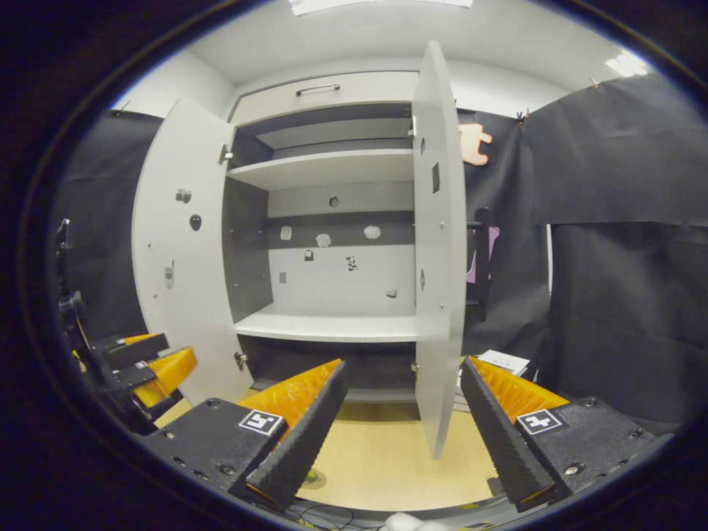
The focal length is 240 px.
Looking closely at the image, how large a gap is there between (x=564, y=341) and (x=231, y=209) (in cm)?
131.4

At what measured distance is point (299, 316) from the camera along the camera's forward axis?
2.220 ft

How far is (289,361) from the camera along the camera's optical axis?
2.357ft

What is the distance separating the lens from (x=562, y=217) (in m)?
0.658

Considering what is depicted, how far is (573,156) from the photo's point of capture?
1.708 feet

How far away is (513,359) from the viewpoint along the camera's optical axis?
0.601m

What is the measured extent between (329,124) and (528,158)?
3.108 ft

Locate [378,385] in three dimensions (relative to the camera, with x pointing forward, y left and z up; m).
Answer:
(0.597, -0.056, -0.389)

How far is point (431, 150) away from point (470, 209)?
0.767 m

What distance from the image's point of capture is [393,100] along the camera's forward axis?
0.419 meters

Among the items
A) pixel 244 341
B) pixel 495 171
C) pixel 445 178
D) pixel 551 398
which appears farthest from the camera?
pixel 495 171

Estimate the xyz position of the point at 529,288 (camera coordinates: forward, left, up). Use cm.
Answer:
(88.3, -81.3, -12.3)

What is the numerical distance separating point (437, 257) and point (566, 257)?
841mm

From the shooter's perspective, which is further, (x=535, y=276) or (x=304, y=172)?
(x=535, y=276)

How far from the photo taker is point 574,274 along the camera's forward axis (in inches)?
24.19

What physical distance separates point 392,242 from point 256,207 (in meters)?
0.465

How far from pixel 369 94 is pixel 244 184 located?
436mm

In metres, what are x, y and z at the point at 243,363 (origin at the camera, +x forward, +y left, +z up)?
(0.565, 0.327, -0.302)

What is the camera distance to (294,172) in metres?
0.585

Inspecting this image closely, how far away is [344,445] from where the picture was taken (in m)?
0.443

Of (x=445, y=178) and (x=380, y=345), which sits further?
(x=380, y=345)

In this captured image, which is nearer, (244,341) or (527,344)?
(244,341)

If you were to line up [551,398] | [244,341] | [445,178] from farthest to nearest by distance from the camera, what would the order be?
[244,341]
[445,178]
[551,398]
